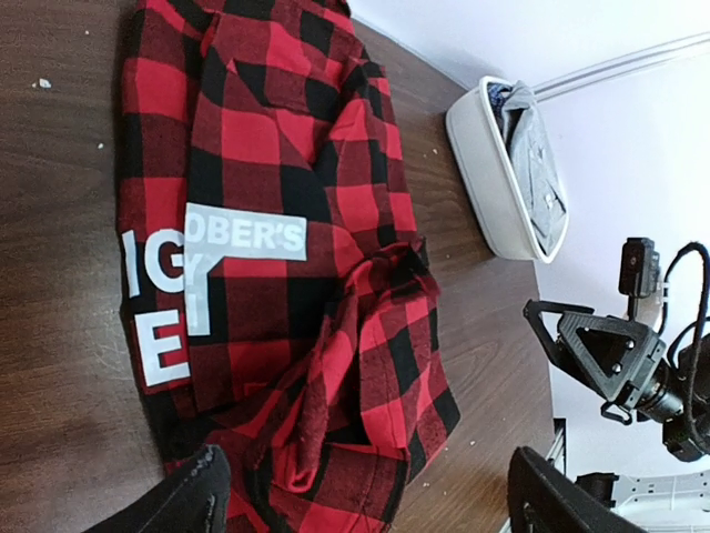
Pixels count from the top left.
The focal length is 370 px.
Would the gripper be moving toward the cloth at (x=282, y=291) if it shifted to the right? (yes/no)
No.

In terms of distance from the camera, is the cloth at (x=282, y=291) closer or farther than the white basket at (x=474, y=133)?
Closer.

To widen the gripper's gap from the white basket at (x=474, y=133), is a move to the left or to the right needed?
Left.

